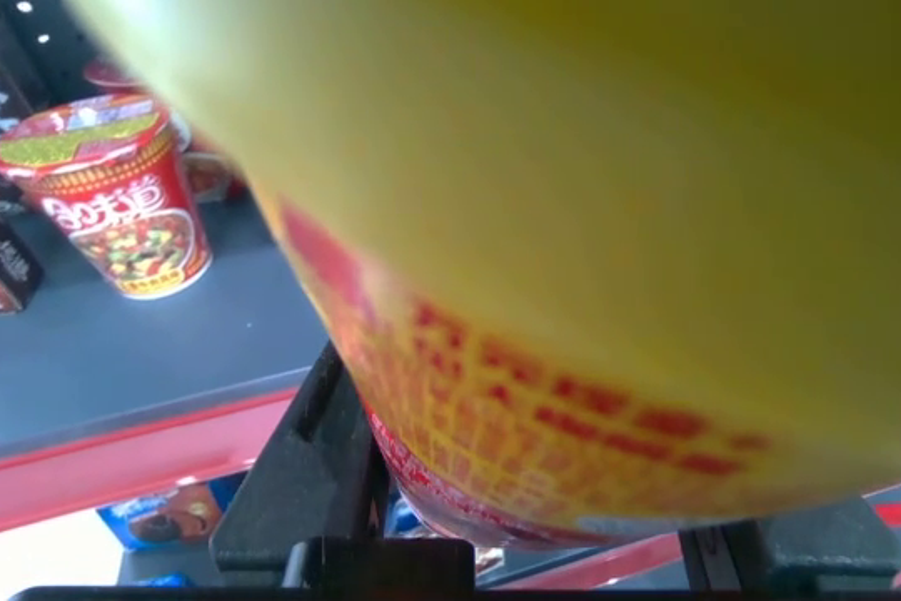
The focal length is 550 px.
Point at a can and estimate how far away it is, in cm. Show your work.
Position in the image: (92, 159)
Edges: (68, 238), (174, 132)
Apparent size = sqrt((174 - 68)^2 + (238 - 132)^2) = 150 px
Actual size ≈ 8.5 cm
Depth = focal length * actual size / apparent size = 550 * 8.5 / 150 = 31.2 cm
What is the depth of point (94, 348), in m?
0.330
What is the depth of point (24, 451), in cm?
28.1
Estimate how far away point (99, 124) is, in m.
0.312
